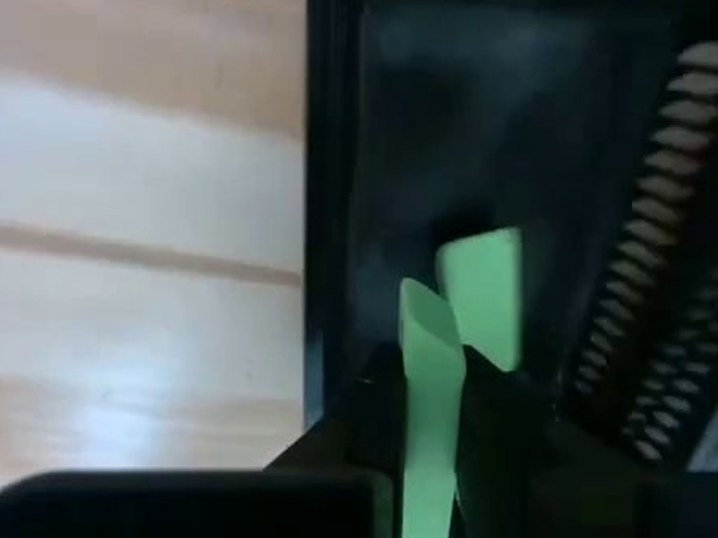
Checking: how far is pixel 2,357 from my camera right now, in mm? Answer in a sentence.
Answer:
The estimated depth of pixel 2,357 from the camera is 150 millimetres.
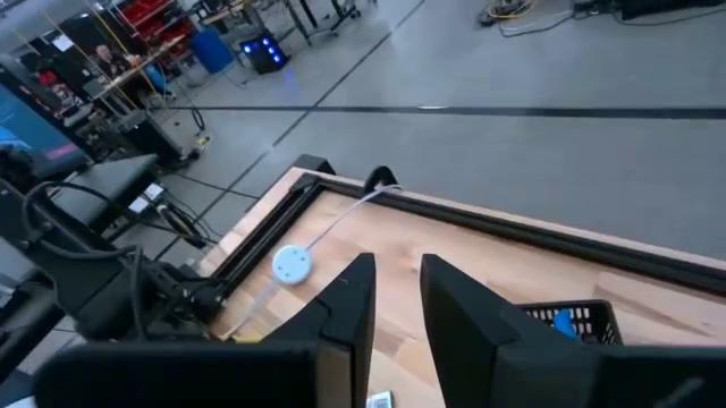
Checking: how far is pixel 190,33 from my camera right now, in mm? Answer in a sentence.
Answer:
The estimated depth of pixel 190,33 from the camera is 5166 millimetres.
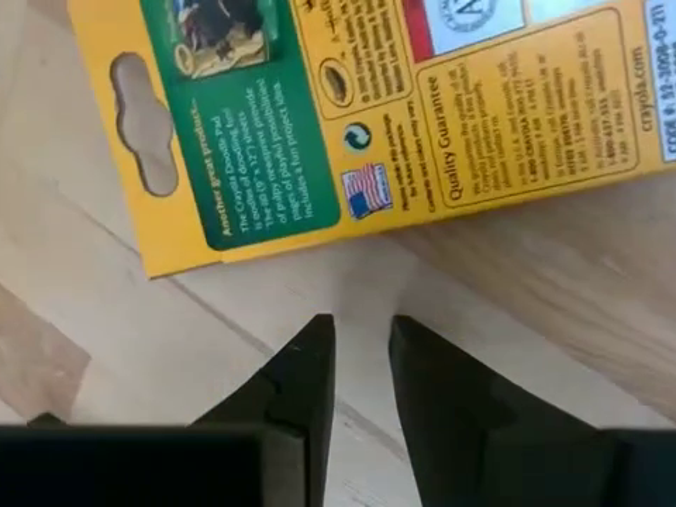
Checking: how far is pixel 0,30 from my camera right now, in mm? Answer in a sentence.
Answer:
The estimated depth of pixel 0,30 from the camera is 122 millimetres.
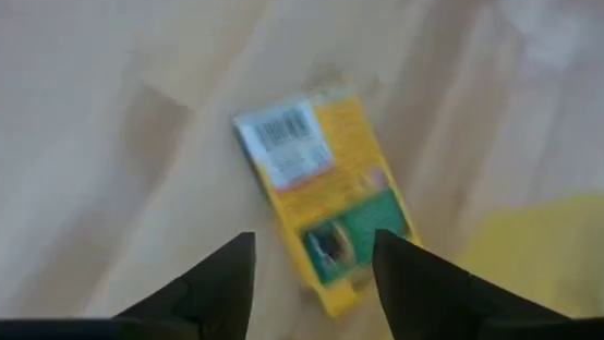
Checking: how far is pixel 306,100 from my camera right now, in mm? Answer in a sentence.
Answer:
The estimated depth of pixel 306,100 from the camera is 203 millimetres.
